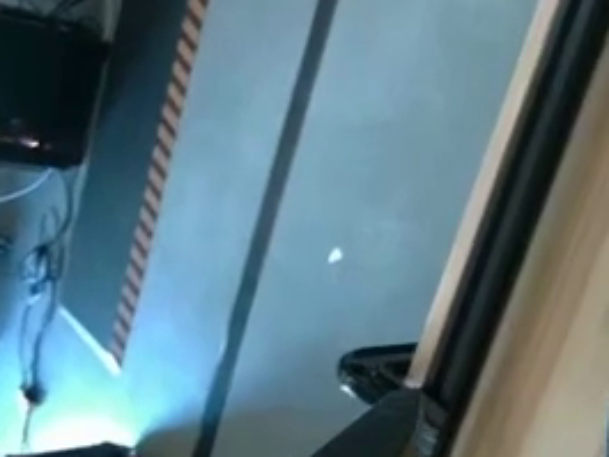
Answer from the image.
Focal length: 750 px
Prompt: Is the point at (492,226) in front of the point at (267,93), as seen from the camera? Answer yes or no.
Response: yes

Prompt: In this picture, how far from the camera is the point at (230,223)?
Response: That's 2.14 m.

Prompt: depth of the point at (355,242)
Response: About 1.74 m from the camera.

Prompt: From the viewpoint of this shot, is the point at (182,446) under 1 m away? Answer yes or no.
Response: no

Prompt: Which is the more faraway one, the point at (532,102) or the point at (70,347)?
Response: The point at (70,347) is further.

